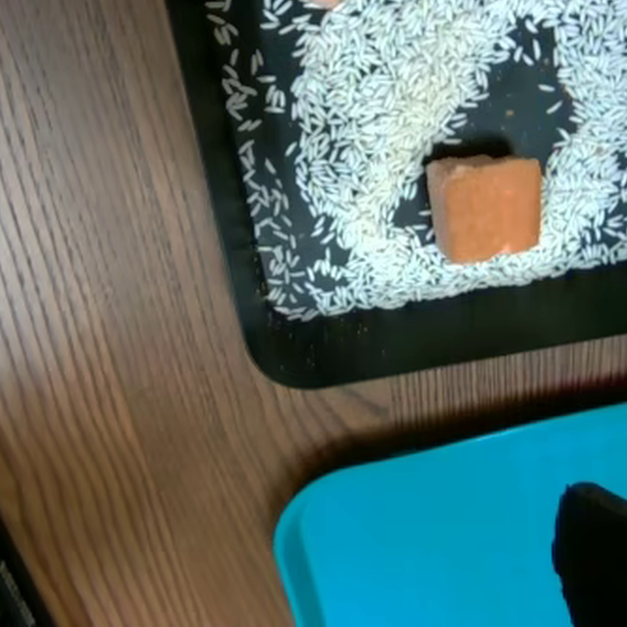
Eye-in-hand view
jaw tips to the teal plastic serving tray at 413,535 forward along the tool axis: 16.2 cm
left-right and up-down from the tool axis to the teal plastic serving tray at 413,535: 7.7 cm to the right, 18.6 cm down
